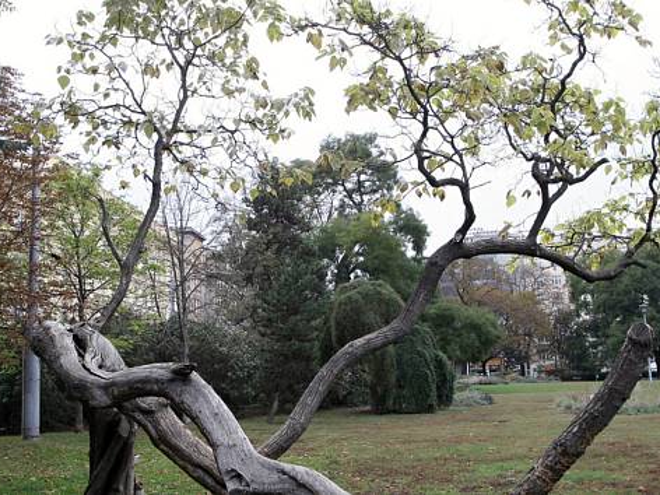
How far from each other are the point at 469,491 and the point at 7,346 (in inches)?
454

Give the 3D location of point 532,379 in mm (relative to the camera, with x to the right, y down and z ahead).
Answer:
(17808, 11656, 64252)

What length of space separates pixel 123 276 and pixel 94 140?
1219mm

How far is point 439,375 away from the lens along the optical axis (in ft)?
92.2

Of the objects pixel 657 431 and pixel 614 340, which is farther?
pixel 614 340

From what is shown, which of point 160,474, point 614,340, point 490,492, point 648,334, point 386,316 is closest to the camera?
point 648,334

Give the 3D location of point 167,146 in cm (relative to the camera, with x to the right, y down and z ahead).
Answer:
(-108, -68, 500)

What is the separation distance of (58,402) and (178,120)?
760 inches

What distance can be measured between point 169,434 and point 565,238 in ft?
9.20

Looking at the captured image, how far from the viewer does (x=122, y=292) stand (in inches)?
176

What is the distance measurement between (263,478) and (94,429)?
7.31ft

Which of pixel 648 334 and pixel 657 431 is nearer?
pixel 648 334

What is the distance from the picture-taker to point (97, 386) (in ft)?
10.5

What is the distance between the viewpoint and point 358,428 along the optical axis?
2077 centimetres

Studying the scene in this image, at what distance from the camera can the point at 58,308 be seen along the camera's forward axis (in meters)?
16.7

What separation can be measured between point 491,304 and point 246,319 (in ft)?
106

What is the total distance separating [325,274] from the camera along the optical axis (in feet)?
105

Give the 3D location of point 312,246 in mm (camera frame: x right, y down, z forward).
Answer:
(-678, -28, 29090)

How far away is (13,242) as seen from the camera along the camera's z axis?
1616 cm

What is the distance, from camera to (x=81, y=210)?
21.1 metres

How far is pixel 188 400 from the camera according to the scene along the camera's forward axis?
2552 mm

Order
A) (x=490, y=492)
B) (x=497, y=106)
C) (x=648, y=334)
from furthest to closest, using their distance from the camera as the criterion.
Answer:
1. (x=490, y=492)
2. (x=497, y=106)
3. (x=648, y=334)

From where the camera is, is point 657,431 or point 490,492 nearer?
point 490,492
